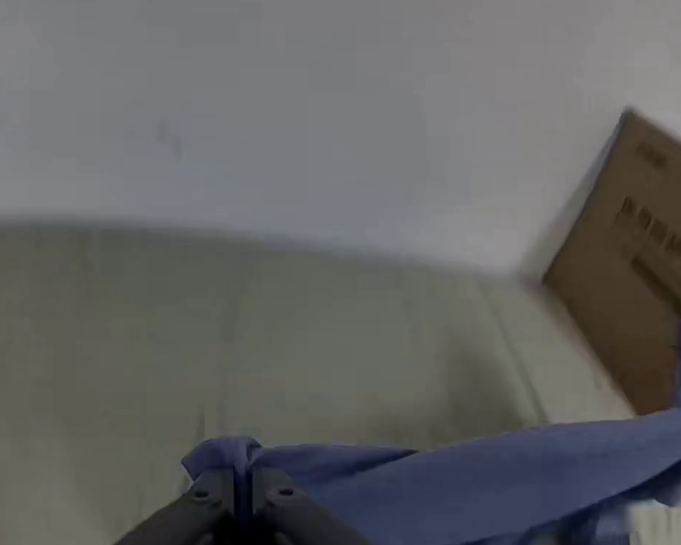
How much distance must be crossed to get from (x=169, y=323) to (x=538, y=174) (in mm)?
800

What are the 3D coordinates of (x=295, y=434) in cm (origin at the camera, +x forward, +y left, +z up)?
(41.4, 4.3, -17.2)

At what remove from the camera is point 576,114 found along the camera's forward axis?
0.781 metres

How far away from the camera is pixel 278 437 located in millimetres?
404

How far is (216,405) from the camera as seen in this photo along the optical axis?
40.8 centimetres

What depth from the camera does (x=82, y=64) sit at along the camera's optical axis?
48.5 centimetres

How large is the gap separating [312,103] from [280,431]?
0.496 meters

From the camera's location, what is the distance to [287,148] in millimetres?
671

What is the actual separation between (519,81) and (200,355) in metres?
0.734

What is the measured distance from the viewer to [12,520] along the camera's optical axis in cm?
22.1

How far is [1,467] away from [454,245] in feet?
2.867

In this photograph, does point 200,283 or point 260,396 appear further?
point 200,283

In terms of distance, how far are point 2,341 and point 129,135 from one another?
378 mm

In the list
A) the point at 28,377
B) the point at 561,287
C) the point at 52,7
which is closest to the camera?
the point at 28,377

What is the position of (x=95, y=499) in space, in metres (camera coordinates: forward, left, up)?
(0.273, 0.202, -0.198)

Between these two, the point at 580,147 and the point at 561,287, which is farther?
the point at 561,287

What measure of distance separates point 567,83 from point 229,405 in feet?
2.817

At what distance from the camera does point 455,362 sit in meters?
0.617

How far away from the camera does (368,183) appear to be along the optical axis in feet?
2.464

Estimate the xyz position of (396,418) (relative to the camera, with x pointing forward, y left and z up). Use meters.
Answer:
(0.482, -0.073, -0.175)

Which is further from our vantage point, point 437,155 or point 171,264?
point 437,155

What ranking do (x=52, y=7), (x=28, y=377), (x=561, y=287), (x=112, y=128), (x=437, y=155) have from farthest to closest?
(x=561, y=287)
(x=437, y=155)
(x=112, y=128)
(x=52, y=7)
(x=28, y=377)

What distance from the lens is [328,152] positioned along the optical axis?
695mm
